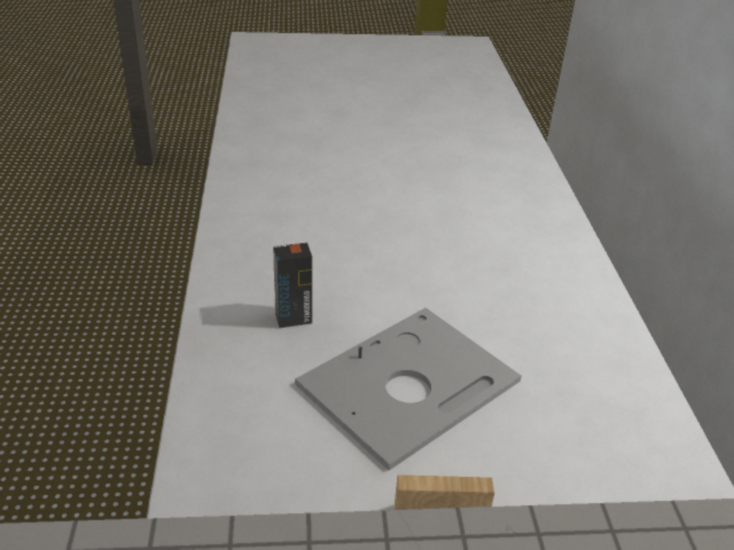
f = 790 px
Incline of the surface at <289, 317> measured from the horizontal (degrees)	90
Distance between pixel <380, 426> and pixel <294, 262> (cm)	21.8
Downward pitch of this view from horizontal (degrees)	37
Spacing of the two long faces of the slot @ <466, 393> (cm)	1.7
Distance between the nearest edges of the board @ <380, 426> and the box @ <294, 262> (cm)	7.1
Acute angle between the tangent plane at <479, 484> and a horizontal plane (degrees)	0
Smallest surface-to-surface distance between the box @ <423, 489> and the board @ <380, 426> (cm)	4.1
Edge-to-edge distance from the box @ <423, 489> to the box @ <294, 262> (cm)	28.4
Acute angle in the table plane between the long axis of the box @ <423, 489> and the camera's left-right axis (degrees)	0
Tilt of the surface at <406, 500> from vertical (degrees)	0
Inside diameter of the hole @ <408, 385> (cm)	5.2
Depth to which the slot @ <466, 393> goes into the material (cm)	0.6
